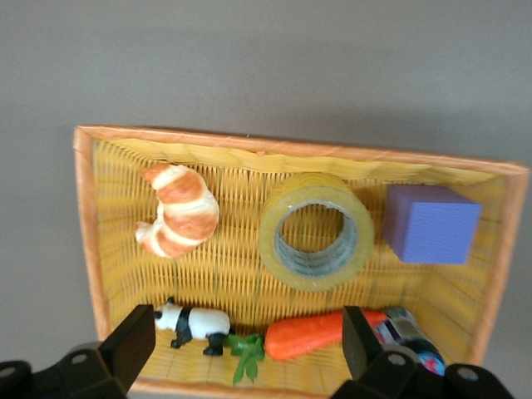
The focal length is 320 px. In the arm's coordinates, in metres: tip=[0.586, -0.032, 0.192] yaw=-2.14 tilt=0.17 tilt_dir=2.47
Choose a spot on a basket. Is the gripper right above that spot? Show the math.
Basket: pixel (453, 301)
Where the gripper would land: (260, 230)
Error right in the picture ≈ 0.207 m
Error up in the picture ≈ -0.092 m
Picture right, in the arm's axes = (cos(yaw), sin(yaw)) = (cos(-2.14), sin(-2.14)) = (-0.539, -0.842)
Picture up, in the arm's axes = (-sin(yaw), cos(yaw)) = (0.842, -0.539)
Move = error right × picture right + error up × picture up = 0.207 × (-0.539, -0.842) + (-0.092) × (0.842, -0.539) = (-0.189, -0.125) m
New position = tip + move = (0.586, -0.032) + (-0.189, -0.125) = (0.397, -0.157) m
Length of the move = √((-0.189)² + (-0.125)²) = 0.227 m
Lined up (within 0.02 m)? 0.227 ≥ 0.02, so no
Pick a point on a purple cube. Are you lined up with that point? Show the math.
Purple cube: pixel (431, 220)
Where the gripper would land: (260, 230)
Error right in the picture ≈ 0.154 m
Error up in the picture ≈ 0.012 m
Picture right, in the arm's axes = (cos(yaw), sin(yaw)) = (cos(-2.14), sin(-2.14)) = (-0.539, -0.842)
Picture up, in the arm's axes = (-sin(yaw), cos(yaw)) = (0.842, -0.539)
Move = error right × picture right + error up × picture up = 0.154 × (-0.539, -0.842) + 0.012 × (0.842, -0.539) = (-0.073, -0.136) m
New position = tip + move = (0.586, -0.032) + (-0.073, -0.136) = (0.513, -0.168) m
Length of the move = √((-0.073)² + (-0.136)²) = 0.154 m
Lined up (within 0.02 m)? 0.154 ≥ 0.02, so no
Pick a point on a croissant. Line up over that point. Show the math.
Croissant: pixel (185, 222)
Where the gripper would land: (260, 230)
Error right in the picture ≈ -0.070 m
Error up in the picture ≈ 0.009 m
Picture right, in the arm's axes = (cos(yaw), sin(yaw)) = (cos(-2.14), sin(-2.14)) = (-0.539, -0.842)
Picture up, in the arm's axes = (-sin(yaw), cos(yaw)) = (0.842, -0.539)
Move = error right × picture right + error up × picture up = -0.070 × (-0.539, -0.842) + 0.009 × (0.842, -0.539) = (0.045, 0.054) m
New position = tip + move = (0.586, -0.032) + (0.045, 0.054) = (0.631, 0.022) m
Length of the move = √(0.045² + 0.054²) = 0.070 m
Lined up to begin with (within 0.02 m)? 0.070 ≥ 0.02, so no
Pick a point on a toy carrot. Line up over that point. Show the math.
Toy carrot: pixel (291, 338)
Where the gripper would land: (260, 230)
Error right in the picture ≈ 0.031 m
Error up in the picture ≈ -0.140 m
Picture right, in the arm's axes = (cos(yaw), sin(yaw)) = (cos(-2.14), sin(-2.14)) = (-0.539, -0.842)
Picture up, in the arm's axes = (-sin(yaw), cos(yaw)) = (0.842, -0.539)
Move = error right × picture right + error up × picture up = 0.031 × (-0.539, -0.842) + (-0.140) × (0.842, -0.539) = (-0.135, 0.049) m
New position = tip + move = (0.586, -0.032) + (-0.135, 0.049) = (0.451, 0.017) m
Length of the move = √((-0.135)² + 0.049²) = 0.144 m
Lined up to begin with (within 0.02 m)? 0.144 ≥ 0.02, so no
